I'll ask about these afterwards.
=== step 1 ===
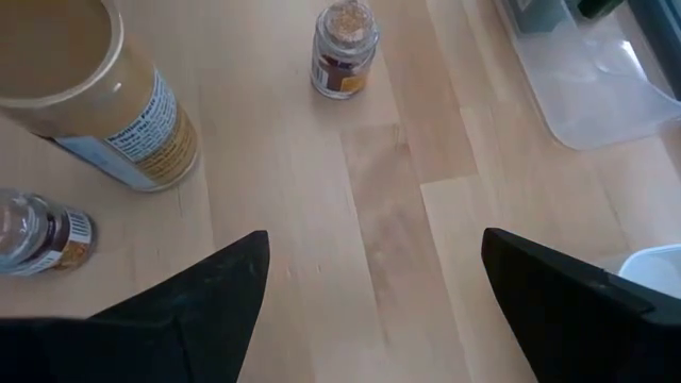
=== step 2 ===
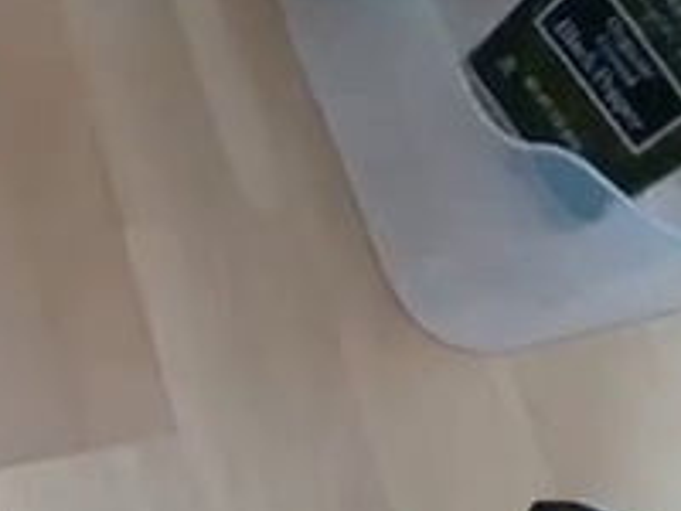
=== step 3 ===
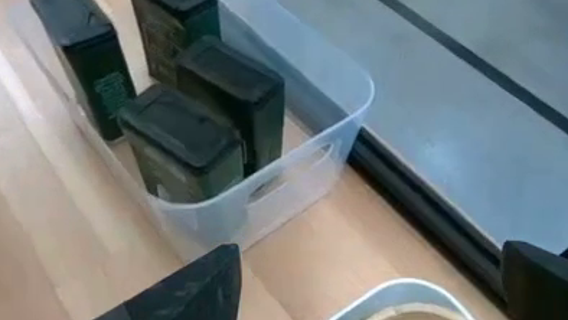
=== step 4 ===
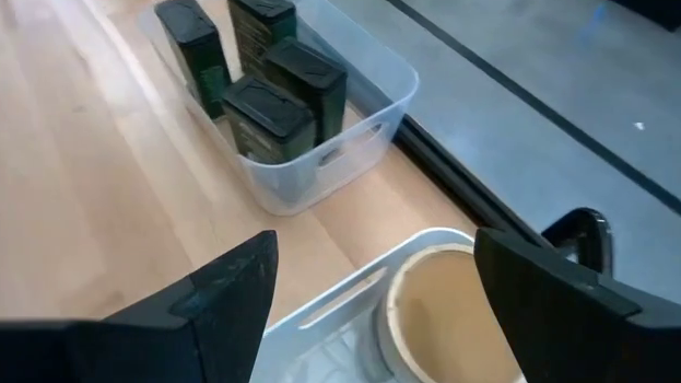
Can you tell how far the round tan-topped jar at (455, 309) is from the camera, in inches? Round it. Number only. 6
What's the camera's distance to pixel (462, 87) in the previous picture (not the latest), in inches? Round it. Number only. 67
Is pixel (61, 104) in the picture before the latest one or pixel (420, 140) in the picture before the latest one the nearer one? pixel (61, 104) in the picture before the latest one
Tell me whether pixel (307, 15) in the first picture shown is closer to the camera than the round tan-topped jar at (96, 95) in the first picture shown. No.
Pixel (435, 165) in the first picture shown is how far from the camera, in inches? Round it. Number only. 10
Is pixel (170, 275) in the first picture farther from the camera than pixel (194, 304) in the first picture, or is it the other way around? pixel (170, 275) in the first picture
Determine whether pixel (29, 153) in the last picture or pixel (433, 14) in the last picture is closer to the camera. pixel (29, 153) in the last picture
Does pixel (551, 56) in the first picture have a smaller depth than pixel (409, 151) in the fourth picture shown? Yes.
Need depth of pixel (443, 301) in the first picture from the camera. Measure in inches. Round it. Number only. 9
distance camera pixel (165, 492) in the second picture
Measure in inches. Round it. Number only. 10
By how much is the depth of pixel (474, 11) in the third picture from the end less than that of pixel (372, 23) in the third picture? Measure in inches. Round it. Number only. 62
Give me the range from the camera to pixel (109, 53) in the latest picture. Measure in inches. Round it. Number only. 14
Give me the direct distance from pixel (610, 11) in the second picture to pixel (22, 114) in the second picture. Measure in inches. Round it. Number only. 6
